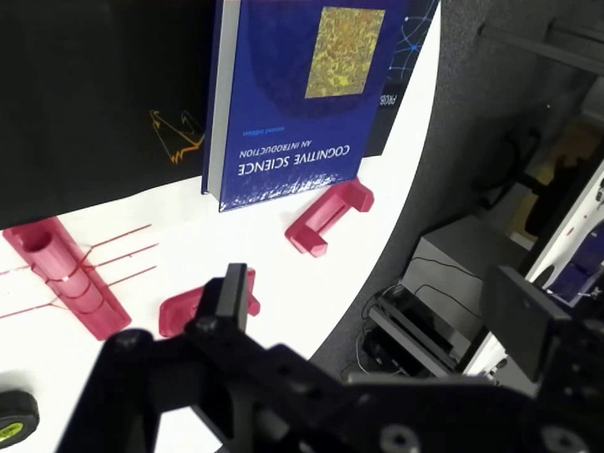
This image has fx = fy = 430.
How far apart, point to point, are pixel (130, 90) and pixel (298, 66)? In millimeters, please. They're about 141 millimeters apart.
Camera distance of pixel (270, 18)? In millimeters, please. It's 310 millimeters away.
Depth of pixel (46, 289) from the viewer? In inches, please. Roughly 16.2 inches from the viewpoint.
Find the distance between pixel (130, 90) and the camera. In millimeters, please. That's 353 millimeters.
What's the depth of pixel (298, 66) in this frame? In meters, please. About 0.350 meters from the camera.
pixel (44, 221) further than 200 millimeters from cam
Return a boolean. true
